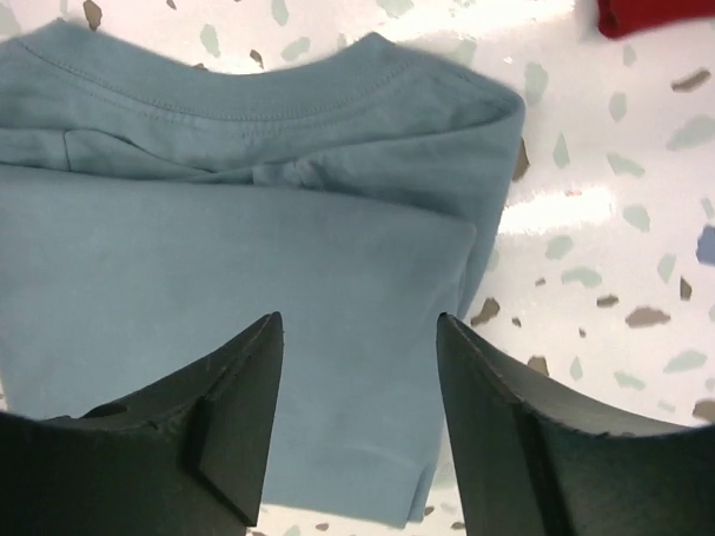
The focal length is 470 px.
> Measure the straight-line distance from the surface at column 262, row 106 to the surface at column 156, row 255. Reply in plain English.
The segment joining the surface at column 262, row 106 and the surface at column 156, row 255 has a length of 3.6 inches.
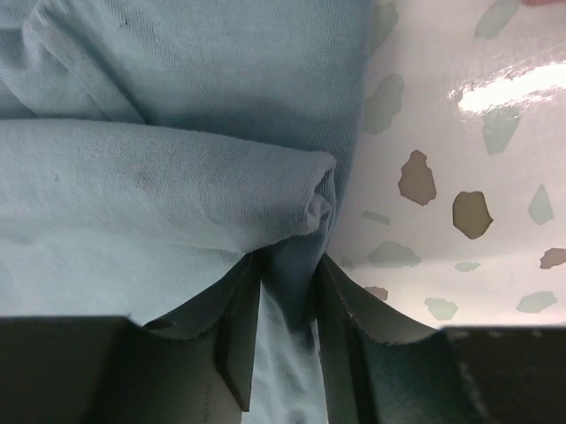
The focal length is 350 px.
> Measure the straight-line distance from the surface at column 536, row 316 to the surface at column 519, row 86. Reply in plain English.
The segment joining the surface at column 536, row 316 and the surface at column 519, row 86 has a length of 3.8 inches.
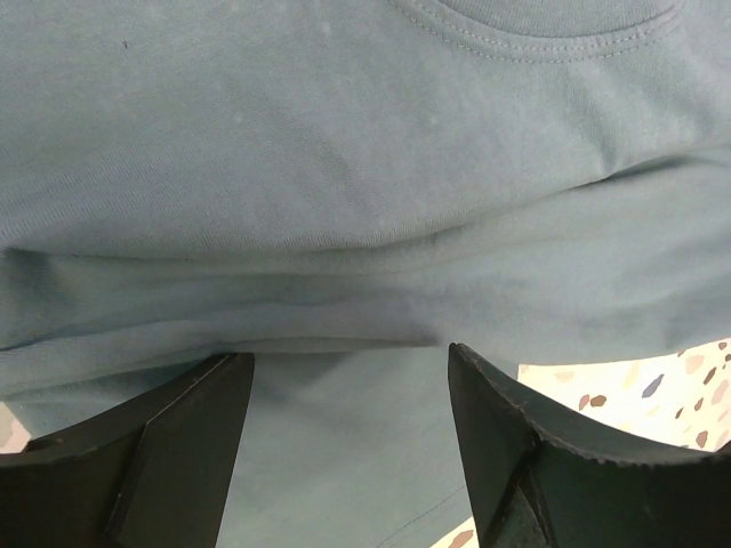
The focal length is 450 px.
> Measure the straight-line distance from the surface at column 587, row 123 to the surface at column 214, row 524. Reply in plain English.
The segment joining the surface at column 587, row 123 and the surface at column 214, row 524 has a length of 6.5 inches.
